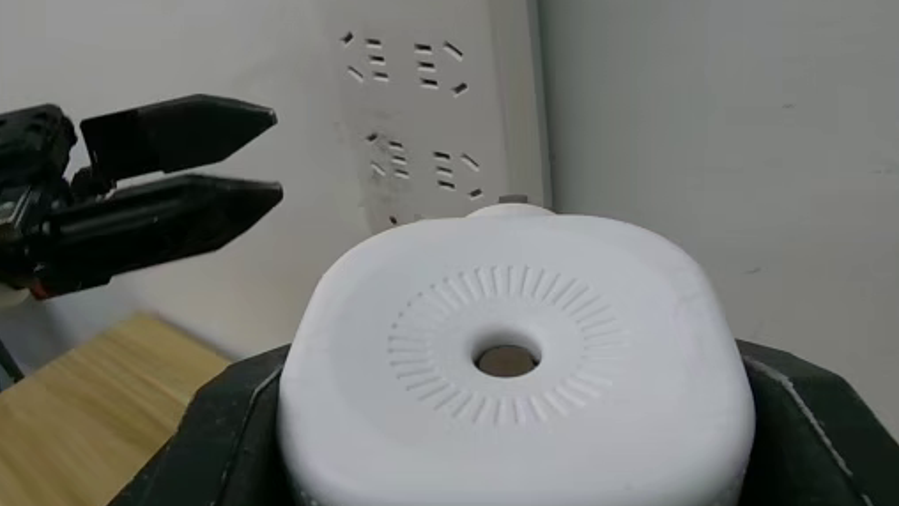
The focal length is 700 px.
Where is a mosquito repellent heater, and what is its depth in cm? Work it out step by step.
Position in the image: (514, 432)
Edges: (284, 460), (747, 460)
Apparent size = 747 - 284 = 463 px
Real size ≈ 4.9 cm
Distance = focal length · real size / apparent size = 700 · 4.9 / 463 = 7.4 cm
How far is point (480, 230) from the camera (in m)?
0.10
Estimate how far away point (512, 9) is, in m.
0.25
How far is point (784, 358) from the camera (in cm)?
8.4
